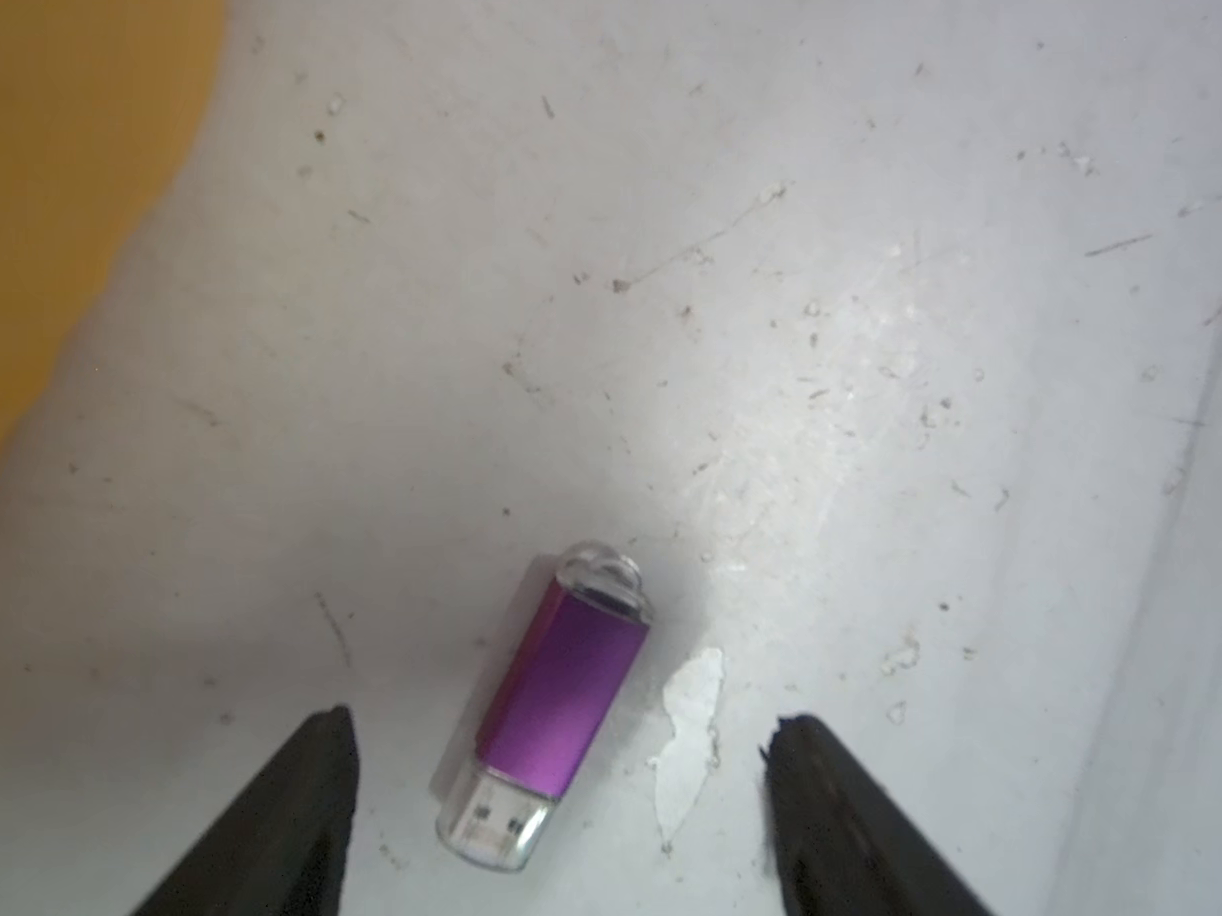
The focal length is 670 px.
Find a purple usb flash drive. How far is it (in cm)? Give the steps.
Pixel: (584, 636)
Opposite edges: (471, 861), (623, 557)
Size in the image = sqrt((623 - 471)^2 + (861 - 557)^2) = 340 px
Physical size ≈ 5.8 cm
Distance = focal length * physical size / size in the image = 670 * 5.8 / 340 = 11.4 cm
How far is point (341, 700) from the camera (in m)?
0.111
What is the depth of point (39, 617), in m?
0.104
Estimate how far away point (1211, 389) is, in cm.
11.8
